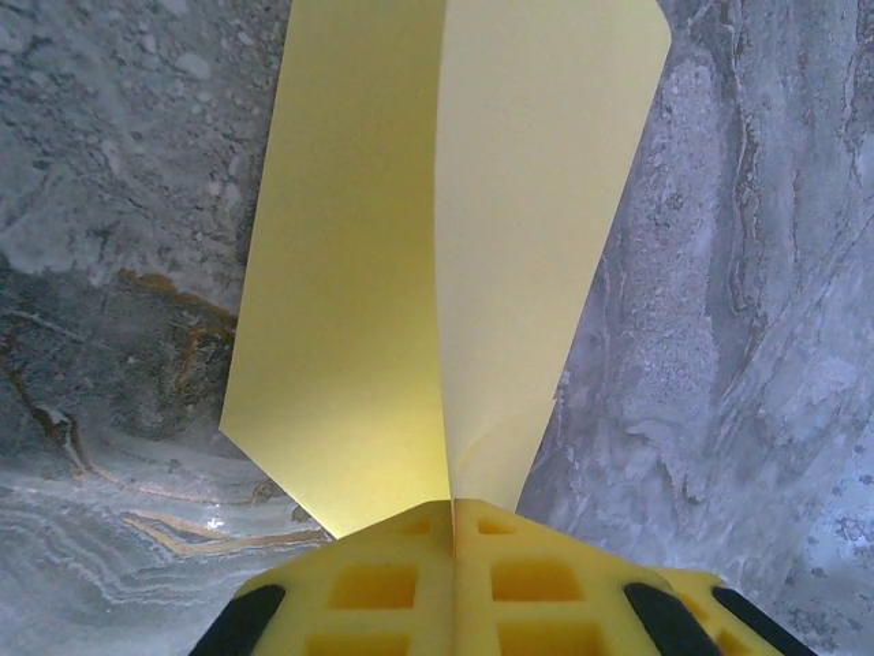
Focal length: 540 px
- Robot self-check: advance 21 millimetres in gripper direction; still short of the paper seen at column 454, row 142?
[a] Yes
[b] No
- [a] Yes
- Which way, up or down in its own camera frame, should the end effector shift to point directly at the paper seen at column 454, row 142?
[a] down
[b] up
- [b] up
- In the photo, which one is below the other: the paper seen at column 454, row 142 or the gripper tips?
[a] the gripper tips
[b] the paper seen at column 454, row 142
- [a] the gripper tips
